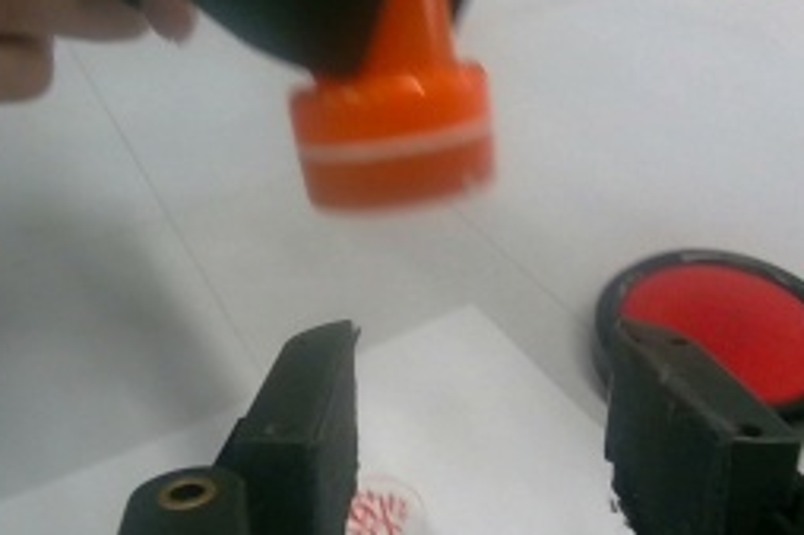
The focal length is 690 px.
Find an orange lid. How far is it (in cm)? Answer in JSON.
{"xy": [394, 137], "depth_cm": 8.1}
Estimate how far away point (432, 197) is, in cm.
8.6
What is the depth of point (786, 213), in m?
0.246
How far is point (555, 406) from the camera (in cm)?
18.6
